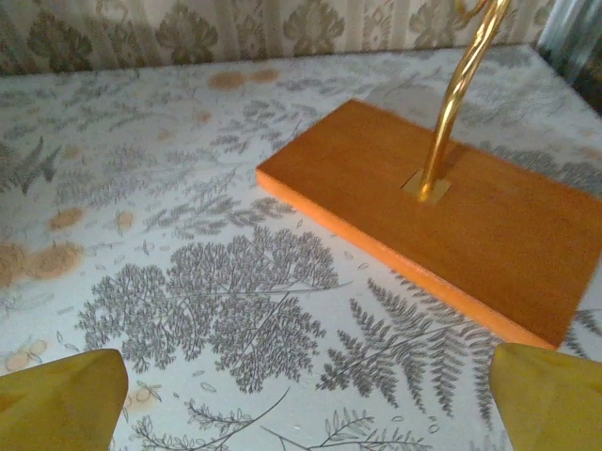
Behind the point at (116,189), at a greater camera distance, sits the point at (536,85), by 7.8 cm.
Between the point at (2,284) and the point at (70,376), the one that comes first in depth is the point at (70,376).
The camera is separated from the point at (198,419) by 17.9 cm.
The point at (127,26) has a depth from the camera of 39.5 cm.
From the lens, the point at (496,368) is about 9.2 cm away.
